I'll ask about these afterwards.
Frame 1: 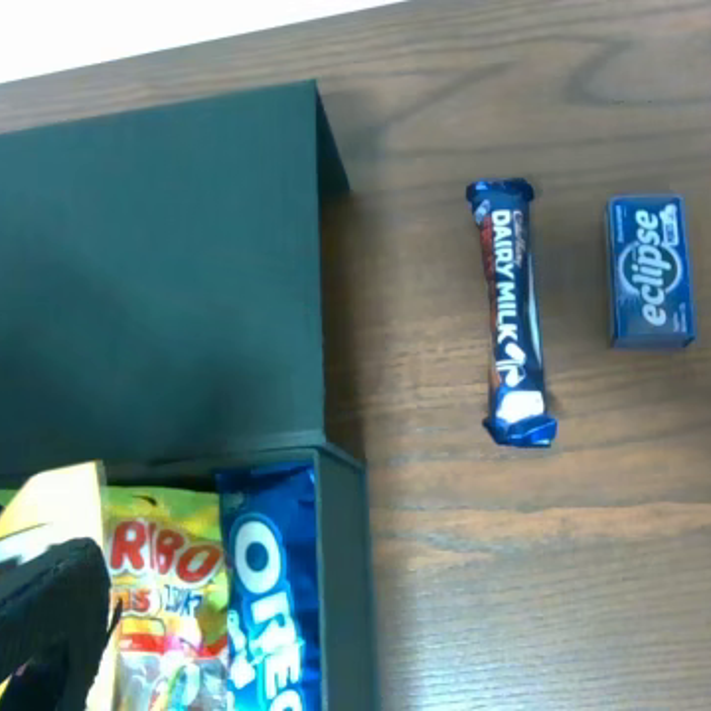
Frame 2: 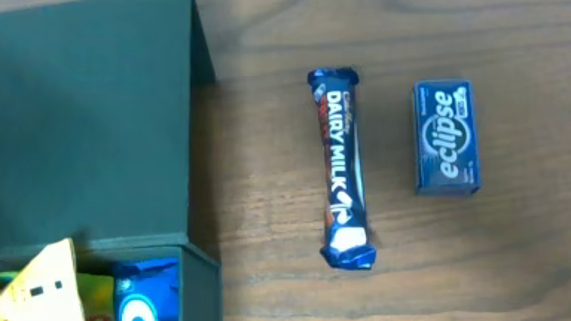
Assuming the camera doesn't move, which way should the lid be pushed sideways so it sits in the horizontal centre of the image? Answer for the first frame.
right
